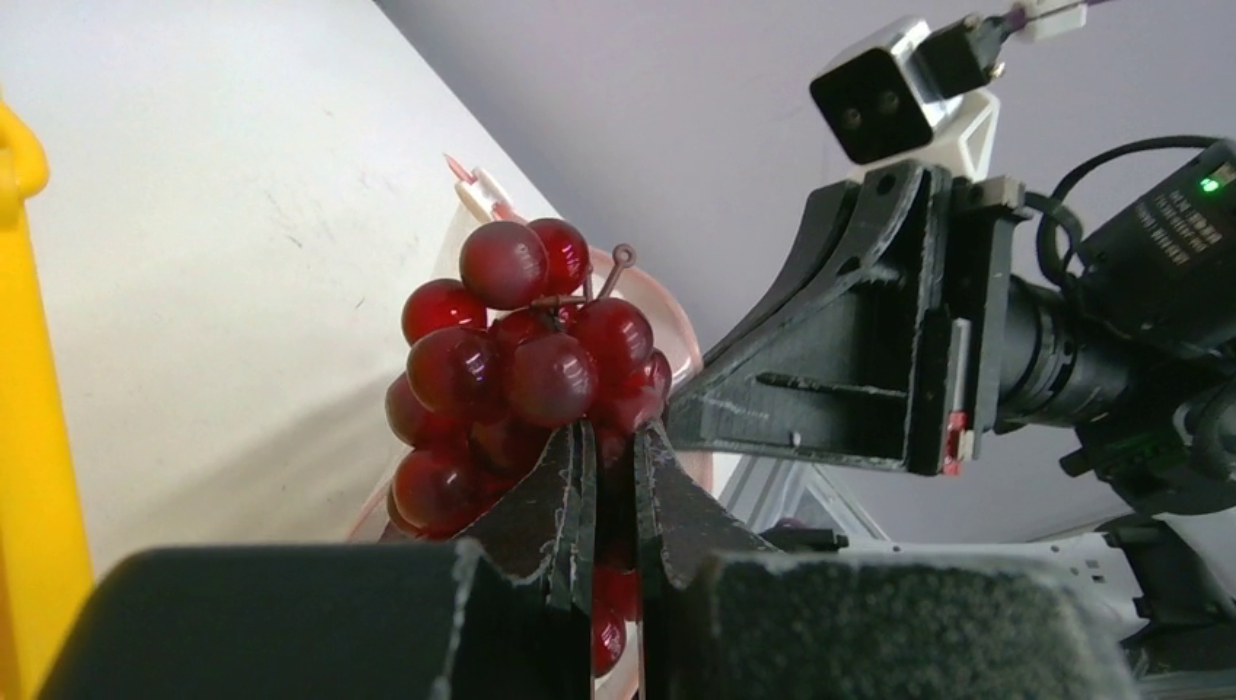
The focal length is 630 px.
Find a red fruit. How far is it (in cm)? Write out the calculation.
Location: (503, 261)
Edge pixels: (459, 265), (548, 265)
Size in pixels = 548 - 459 = 89 px
True size ≈ 2.1 cm
Depth = focal length * true size / size in pixels = 630 * 2.1 / 89 = 14.9 cm
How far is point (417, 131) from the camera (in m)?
0.647
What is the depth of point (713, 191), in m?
0.680
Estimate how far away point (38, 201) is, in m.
0.391
